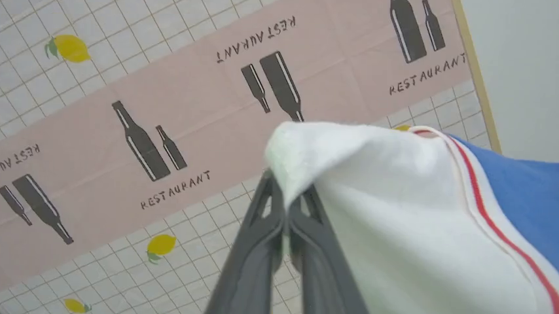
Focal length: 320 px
depth from camera for the surface at [54, 48]
(in m) 0.60 metres
I want to know how far the wall panel at [115, 93] is from the camera. (in m) 0.63 metres
Is the surface at [74, 35] further back in the scene than the surface at [38, 286]? no
